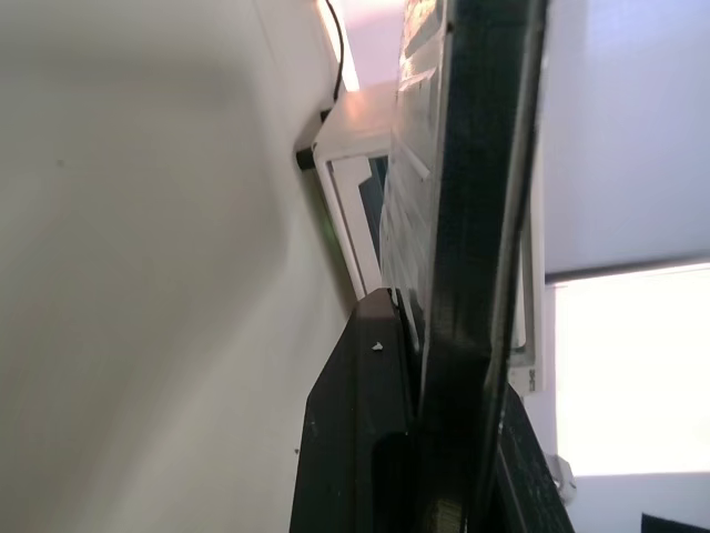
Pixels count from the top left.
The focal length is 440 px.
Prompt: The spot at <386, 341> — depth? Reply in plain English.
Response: That's 75 millimetres.

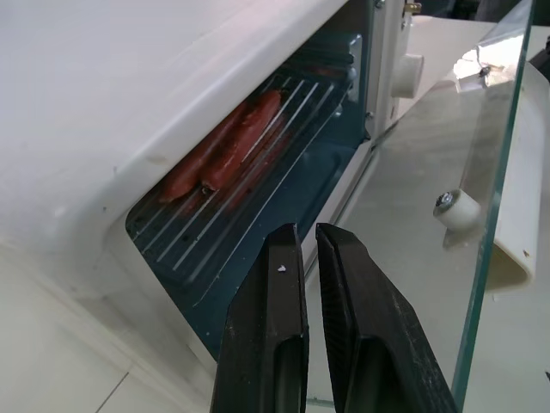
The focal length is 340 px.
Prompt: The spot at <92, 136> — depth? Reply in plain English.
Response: That's 81 millimetres.

